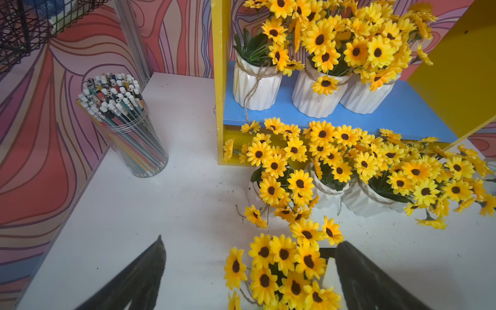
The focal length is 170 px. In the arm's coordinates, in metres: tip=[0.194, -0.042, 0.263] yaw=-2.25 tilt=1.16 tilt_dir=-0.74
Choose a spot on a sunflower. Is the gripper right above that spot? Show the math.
Sunflower: pixel (235, 268)
Spot straight below the gripper: (232, 277)
Offset right in the image ≈ 0.003 m
Offset up in the image ≈ 0.008 m
Image right, in the arm's axes = (cos(yaw), sin(yaw)) = (cos(-2.25), sin(-2.25)) = (-0.628, -0.778)
Image up, in the arm's axes = (-sin(yaw), cos(yaw)) = (0.778, -0.628)
Move = offset right * image right + offset up * image up = 0.003 * (-0.628, -0.778) + 0.008 * (0.778, -0.628) = (0.004, -0.007) m
Target = tip + move = (0.194, -0.042) + (0.004, -0.007) = (0.198, -0.049) m
Length of the move = sqrt(0.004^2 + (-0.007)^2) = 0.008 m
Lined up (within 0.02 m)? 0.008 < 0.02, so yes
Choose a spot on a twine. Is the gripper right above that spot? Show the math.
Twine: pixel (262, 69)
Spot straight below the gripper: (232, 277)
Offset right in the image ≈ 0.025 m
Offset up in the image ≈ 0.248 m
Image right, in the arm's axes = (cos(yaw), sin(yaw)) = (cos(-2.25), sin(-2.25)) = (-0.628, -0.778)
Image up, in the arm's axes = (-sin(yaw), cos(yaw)) = (0.778, -0.628)
Move = offset right * image right + offset up * image up = 0.025 * (-0.628, -0.778) + 0.248 * (0.778, -0.628) = (0.177, -0.175) m
Target = tip + move = (0.194, -0.042) + (0.177, -0.175) = (0.371, -0.217) m
Length of the move = sqrt(0.177^2 + (-0.175)^2) = 0.249 m
Lined up (within 0.02 m)? 0.249 >= 0.02, so no
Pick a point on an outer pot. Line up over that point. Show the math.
Outer pot: pixel (262, 99)
Spot straight below the gripper: (232, 277)
Offset right in the image ≈ 0.036 m
Offset up in the image ≈ 0.248 m
Image right, in the arm's axes = (cos(yaw), sin(yaw)) = (cos(-2.25), sin(-2.25)) = (-0.628, -0.778)
Image up, in the arm's axes = (-sin(yaw), cos(yaw)) = (0.778, -0.628)
Move = offset right * image right + offset up * image up = 0.036 * (-0.628, -0.778) + 0.248 * (0.778, -0.628) = (0.170, -0.184) m
Target = tip + move = (0.194, -0.042) + (0.170, -0.184) = (0.364, -0.226) m
Length of the move = sqrt(0.170^2 + (-0.184)^2) = 0.251 m
Already lined up (within 0.02 m)? 0.251 >= 0.02, so no
